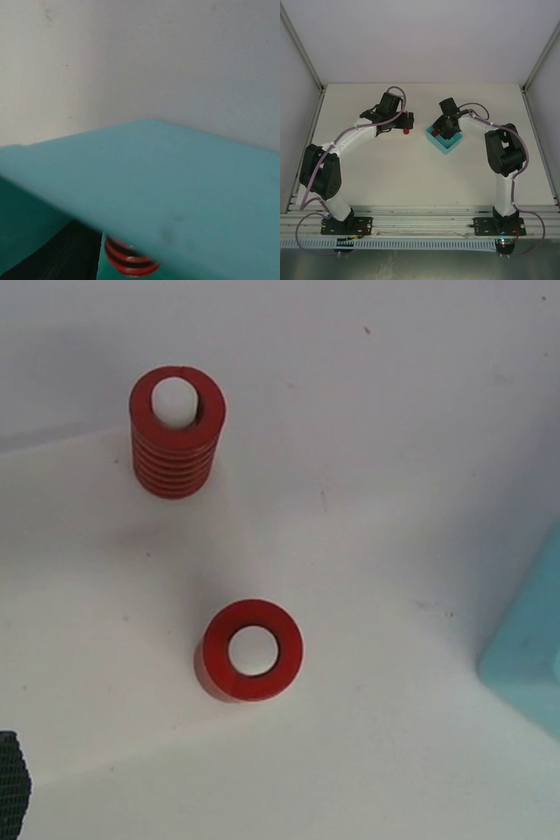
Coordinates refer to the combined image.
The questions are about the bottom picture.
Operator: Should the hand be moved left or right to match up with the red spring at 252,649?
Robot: My answer: left.
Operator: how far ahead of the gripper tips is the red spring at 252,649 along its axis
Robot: 7.4 centimetres along the approach axis.
